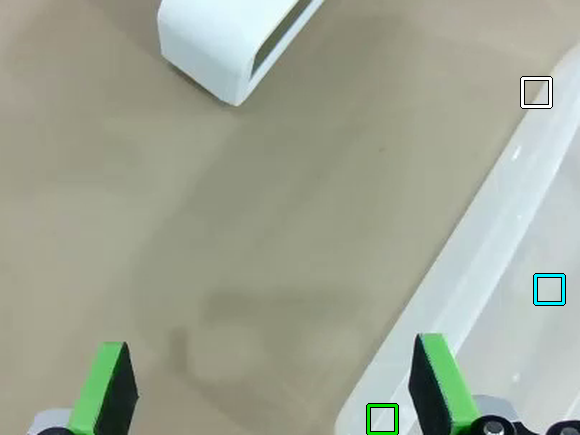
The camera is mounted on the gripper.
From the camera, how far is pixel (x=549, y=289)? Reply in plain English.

It's roughly 298 mm from the lens.

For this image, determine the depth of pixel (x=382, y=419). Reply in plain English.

That's 172 mm.

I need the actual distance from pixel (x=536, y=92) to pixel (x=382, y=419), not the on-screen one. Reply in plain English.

roughly 248 mm

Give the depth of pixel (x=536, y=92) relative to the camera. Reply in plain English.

Pixel (x=536, y=92) sits about 316 mm away.

